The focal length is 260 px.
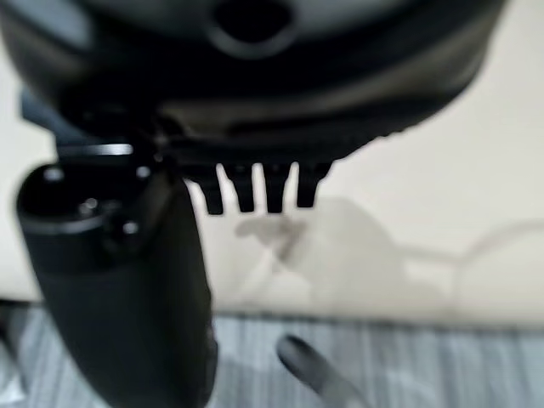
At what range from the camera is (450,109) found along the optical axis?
186 millimetres

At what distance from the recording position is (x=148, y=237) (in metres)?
0.067

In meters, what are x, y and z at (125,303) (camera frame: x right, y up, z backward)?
(-0.040, -0.025, -0.071)

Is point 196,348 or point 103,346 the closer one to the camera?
point 103,346

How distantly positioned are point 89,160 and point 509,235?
24.5 centimetres

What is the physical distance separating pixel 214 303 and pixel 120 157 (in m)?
0.181

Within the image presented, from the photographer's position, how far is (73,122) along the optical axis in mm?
56

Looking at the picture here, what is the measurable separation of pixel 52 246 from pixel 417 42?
85mm

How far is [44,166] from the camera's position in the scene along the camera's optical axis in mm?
63

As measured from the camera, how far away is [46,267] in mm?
61

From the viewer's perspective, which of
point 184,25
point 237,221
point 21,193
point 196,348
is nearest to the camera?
point 184,25

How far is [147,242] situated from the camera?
67mm

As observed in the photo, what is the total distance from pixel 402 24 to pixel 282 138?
1.21 inches

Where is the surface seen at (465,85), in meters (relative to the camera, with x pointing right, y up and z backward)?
(0.043, 0.028, -0.056)

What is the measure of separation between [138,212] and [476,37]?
0.079m

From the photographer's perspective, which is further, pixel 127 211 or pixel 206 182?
pixel 206 182

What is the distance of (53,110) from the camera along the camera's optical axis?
0.054m

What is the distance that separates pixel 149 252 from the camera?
6.8 cm

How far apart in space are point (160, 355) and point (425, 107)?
10.5 cm

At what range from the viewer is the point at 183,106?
0.053 meters

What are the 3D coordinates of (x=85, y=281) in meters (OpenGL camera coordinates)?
(-0.046, -0.017, -0.063)

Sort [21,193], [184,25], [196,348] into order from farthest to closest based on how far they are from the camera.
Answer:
[196,348] > [21,193] > [184,25]
